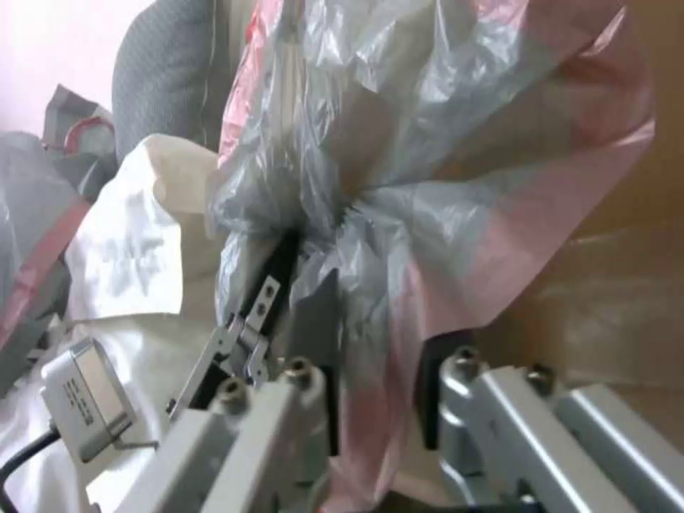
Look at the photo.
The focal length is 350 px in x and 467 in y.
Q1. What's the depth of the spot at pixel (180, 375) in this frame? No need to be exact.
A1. About 402mm from the camera.

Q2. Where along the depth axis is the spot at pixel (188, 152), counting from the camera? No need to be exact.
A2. 381mm.

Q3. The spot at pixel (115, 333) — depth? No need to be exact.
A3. 390mm, roughly.

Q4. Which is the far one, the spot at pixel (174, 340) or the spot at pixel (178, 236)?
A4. The spot at pixel (174, 340) sits farther back.

